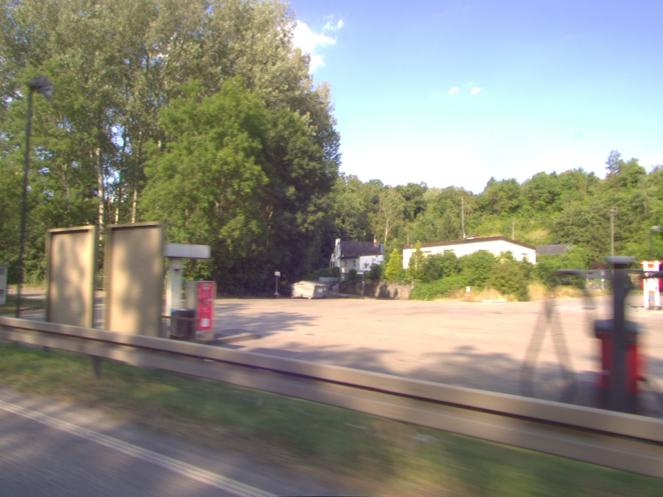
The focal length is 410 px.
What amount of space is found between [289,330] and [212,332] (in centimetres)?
256

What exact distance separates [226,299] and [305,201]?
10.8 meters

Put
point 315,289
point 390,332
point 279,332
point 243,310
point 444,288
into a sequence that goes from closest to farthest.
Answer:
point 279,332
point 390,332
point 243,310
point 315,289
point 444,288

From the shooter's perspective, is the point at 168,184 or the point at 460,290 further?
the point at 460,290

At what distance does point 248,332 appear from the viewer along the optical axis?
11.5 metres

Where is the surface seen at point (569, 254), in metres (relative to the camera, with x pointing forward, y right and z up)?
(66.94, 38.42, -0.96)

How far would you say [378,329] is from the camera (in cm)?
1414

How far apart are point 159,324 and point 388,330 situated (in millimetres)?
9511

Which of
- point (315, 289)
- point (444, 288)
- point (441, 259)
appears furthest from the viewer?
point (441, 259)

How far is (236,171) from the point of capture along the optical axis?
27.2m

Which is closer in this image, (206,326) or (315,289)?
(206,326)

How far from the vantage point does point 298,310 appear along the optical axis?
20493mm

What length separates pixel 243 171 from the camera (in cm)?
2624

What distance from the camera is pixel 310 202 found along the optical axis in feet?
114

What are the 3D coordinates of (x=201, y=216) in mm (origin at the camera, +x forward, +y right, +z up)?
(25478, -8196, 1922)

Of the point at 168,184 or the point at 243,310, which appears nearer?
the point at 243,310

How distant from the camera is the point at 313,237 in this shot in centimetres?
3511

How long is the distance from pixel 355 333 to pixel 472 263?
35.8 m

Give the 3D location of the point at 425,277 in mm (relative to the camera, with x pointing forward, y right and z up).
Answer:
(46960, 10762, -3247)

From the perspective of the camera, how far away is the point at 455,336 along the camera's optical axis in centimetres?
1336

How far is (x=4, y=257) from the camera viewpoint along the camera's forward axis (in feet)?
62.8

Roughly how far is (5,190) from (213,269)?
40.2 feet

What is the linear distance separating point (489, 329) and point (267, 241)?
79.4 feet
